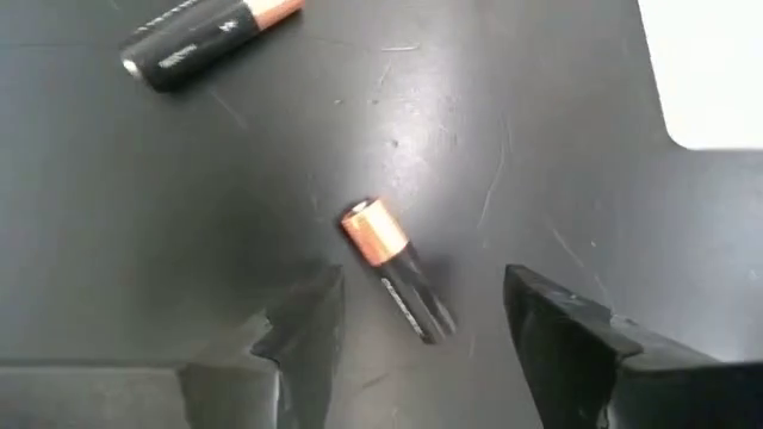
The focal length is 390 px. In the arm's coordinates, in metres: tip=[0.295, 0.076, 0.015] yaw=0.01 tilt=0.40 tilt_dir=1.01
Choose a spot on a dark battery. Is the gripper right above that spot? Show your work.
Dark battery: pixel (370, 224)
Where the gripper would land: (408, 272)
Offset right in the image ~ -0.014 m
Offset up in the image ~ 0.015 m
Image right, in the arm's axes = (cos(yaw), sin(yaw)) = (cos(0.01), sin(0.01)) = (1.000, 0.010)
Image up, in the arm's axes = (-sin(yaw), cos(yaw)) = (-0.010, 1.000)
Move = offset right * image right + offset up * image up = -0.014 * (1.000, 0.010) + 0.015 * (-0.010, 1.000) = (-0.014, 0.015) m
New position = tip + move = (0.295, 0.076) + (-0.014, 0.015) = (0.281, 0.091) m
Distance to move = sqrt((-0.014)**2 + 0.015**2) = 0.021 m
Lined up (within 0.02 m)? 0.021 >= 0.02, so no
